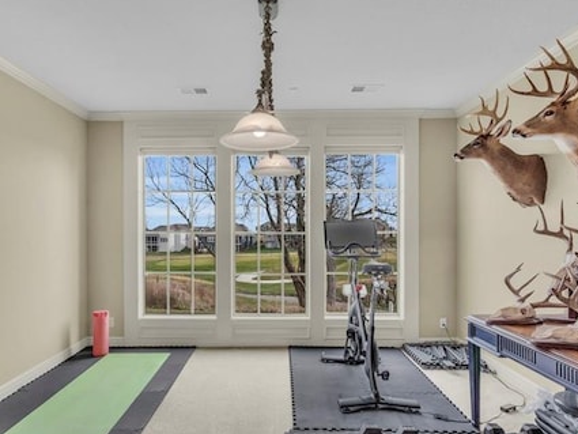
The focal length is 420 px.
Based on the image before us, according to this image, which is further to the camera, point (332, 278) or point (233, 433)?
point (332, 278)

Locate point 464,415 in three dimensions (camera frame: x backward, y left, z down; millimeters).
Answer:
(-3369, -1384, 1581)

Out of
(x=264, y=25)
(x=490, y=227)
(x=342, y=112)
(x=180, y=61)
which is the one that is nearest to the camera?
(x=264, y=25)

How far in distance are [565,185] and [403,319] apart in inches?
101

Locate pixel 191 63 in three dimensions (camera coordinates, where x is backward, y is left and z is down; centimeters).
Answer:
(-376, 88, -136)

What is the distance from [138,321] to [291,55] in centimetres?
372

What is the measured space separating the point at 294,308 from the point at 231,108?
2.66m

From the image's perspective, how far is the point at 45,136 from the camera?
4343mm

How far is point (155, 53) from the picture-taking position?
3.54m

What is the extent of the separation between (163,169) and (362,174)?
261 centimetres

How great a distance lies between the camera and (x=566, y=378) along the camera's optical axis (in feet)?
7.09

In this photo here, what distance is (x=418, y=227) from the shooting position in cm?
541

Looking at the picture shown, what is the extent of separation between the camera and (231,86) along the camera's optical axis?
4359mm

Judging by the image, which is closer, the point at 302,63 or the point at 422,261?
the point at 302,63

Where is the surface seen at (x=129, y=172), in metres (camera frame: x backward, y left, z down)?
(-5.28, 2.04, -0.57)

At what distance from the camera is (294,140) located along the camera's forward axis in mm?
2639

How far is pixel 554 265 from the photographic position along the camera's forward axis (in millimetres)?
3566

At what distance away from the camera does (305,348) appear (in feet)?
17.1

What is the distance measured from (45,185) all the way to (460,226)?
481cm

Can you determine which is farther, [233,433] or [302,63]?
[302,63]

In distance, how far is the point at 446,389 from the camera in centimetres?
396

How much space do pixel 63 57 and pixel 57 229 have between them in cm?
190

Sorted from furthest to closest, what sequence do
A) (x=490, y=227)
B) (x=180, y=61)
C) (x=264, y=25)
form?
1. (x=490, y=227)
2. (x=180, y=61)
3. (x=264, y=25)
